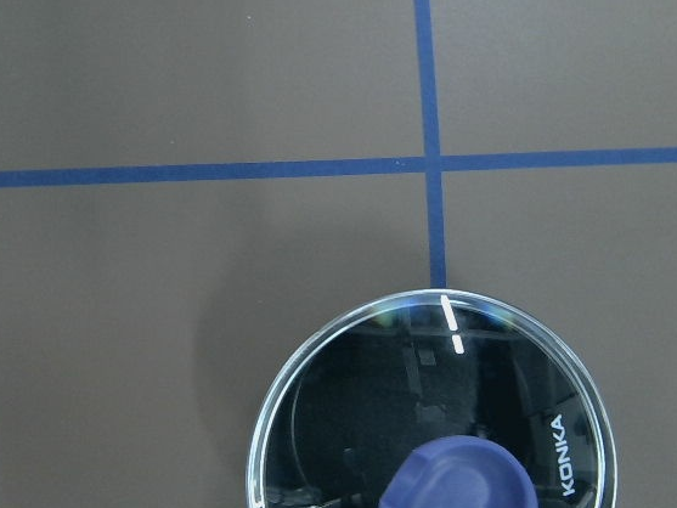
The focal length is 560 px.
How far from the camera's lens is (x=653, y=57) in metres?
0.365

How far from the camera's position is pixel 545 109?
0.362 metres

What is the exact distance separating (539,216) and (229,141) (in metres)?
0.203

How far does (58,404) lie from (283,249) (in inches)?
6.58

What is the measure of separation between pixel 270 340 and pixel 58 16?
242 millimetres

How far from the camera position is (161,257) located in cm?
35.4

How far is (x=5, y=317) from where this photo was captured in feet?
1.150

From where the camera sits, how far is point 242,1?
36.1cm

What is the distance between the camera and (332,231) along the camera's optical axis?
14.03 inches

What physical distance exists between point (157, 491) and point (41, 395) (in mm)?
92

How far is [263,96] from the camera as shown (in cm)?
35.9

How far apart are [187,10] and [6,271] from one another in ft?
0.648

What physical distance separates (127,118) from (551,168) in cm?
27.0

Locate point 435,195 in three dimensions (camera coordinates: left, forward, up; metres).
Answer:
(-0.062, 0.359, 0.038)

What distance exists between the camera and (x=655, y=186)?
1.186ft

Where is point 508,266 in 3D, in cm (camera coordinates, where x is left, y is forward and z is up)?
(-10.9, 35.8, -0.8)

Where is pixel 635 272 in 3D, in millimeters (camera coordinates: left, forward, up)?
(-191, 359, -12)

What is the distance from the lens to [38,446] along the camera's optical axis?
34.8 cm
